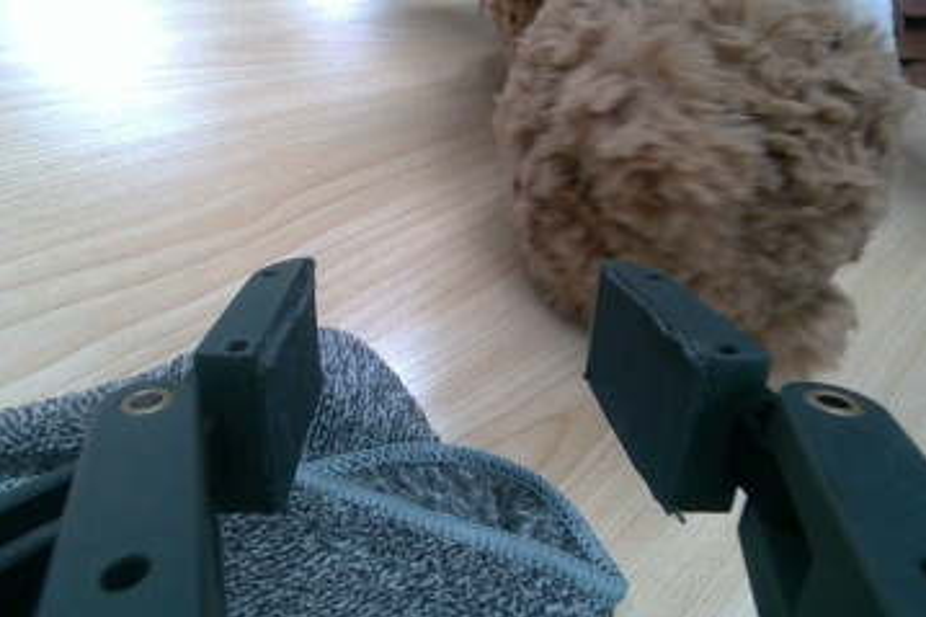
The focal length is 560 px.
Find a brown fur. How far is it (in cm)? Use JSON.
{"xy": [700, 114], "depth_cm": 16.0}
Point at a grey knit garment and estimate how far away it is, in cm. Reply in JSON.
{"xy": [426, 533], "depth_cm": 13.0}
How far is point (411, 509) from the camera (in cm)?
13.5
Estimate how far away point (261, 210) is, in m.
0.211
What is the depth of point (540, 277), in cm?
21.3
